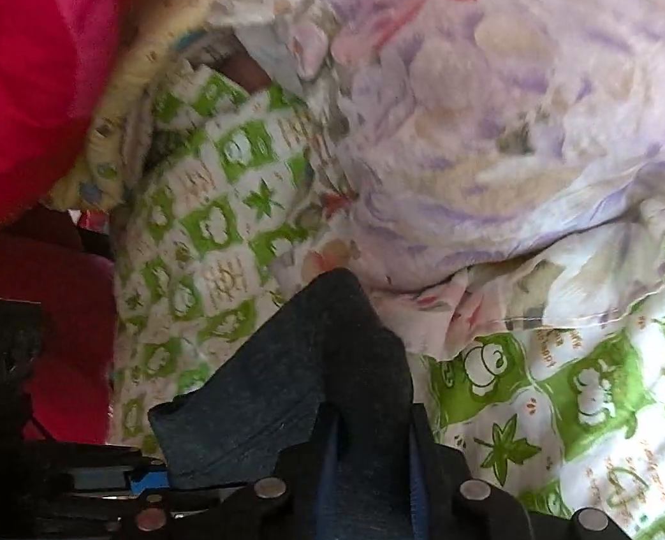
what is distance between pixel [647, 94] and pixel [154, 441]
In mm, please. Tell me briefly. A straight line from pixel [647, 94] to pixel [154, 441] would be 349 millimeters long.
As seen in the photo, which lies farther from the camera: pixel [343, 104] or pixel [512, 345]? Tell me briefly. Of the two, pixel [343, 104] and pixel [512, 345], the farther is pixel [343, 104].
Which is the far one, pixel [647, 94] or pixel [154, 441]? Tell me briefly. Of the two, pixel [647, 94] and pixel [154, 441], the farther is pixel [154, 441].
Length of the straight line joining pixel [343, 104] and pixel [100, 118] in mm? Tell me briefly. Between pixel [343, 104] and pixel [100, 118], the distance is 212 millimeters.
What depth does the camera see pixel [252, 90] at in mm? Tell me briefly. Measured from the camera, pixel [252, 90] is 275 millimeters away.
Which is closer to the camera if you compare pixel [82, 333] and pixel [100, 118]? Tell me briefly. Looking at pixel [82, 333] and pixel [100, 118], the camera sits closer to pixel [100, 118].
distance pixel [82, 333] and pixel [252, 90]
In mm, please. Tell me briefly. A string stretched from pixel [82, 333] to pixel [252, 90] would measure 312 millimeters.
